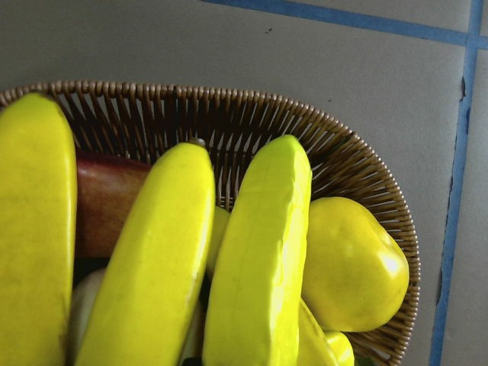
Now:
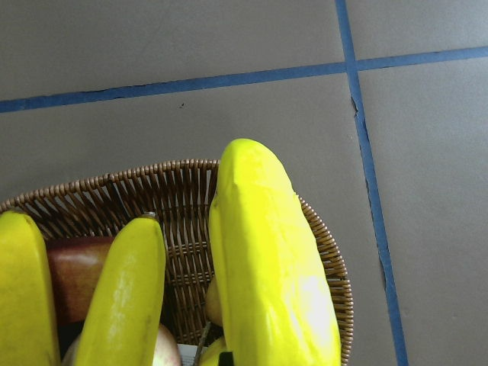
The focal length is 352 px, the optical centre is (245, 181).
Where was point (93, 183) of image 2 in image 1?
[153, 92]
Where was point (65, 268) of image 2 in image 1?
[94, 188]
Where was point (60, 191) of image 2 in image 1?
[109, 90]
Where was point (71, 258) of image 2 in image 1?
[103, 177]
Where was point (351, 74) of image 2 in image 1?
[470, 50]
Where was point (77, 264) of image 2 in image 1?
[109, 187]
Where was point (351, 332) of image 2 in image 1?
[405, 345]
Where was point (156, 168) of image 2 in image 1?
[235, 95]
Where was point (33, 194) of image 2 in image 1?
[74, 85]
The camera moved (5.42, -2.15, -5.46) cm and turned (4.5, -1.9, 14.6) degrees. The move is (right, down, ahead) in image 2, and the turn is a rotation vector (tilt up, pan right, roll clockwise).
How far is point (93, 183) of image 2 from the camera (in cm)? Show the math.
Same point in image 1: (153, 92)
Lens distortion: small
Corrected for the turn = (153, 92) rotated by (-4.5, 1.9, -14.6) degrees = (151, 145)
Parallax in x = 151 − 93 = 58 px
Pixels from centre = 151 − 245 = -94 px
Depth = (focal length × move right − pixels from centre × move ahead) ÷ parallax = (352 × 5.42 − (-94) × (-5.46)) ÷ 58 = (1907.84 − 513.24) ÷ 58 = 1394.6 ÷ 58 = 24.0 cm
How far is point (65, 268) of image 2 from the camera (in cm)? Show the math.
Same point in image 1: (94, 188)
Lens distortion: small
Corrected for the turn = (94, 188) rotated by (-4.5, 1.9, -14.6) degrees = (116, 251)
Parallax in x = 116 − 65 = 51 px
Pixels from centre = 116 − 245 = -129 px
Depth = (focal length × move right − pixels from centre × move ahead) ÷ parallax = (352 × 5.42 − (-129) × (-5.46)) ÷ 51 = (1907.84 − 704.34) ÷ 51 = 1203.5 ÷ 51 = 23.6 cm
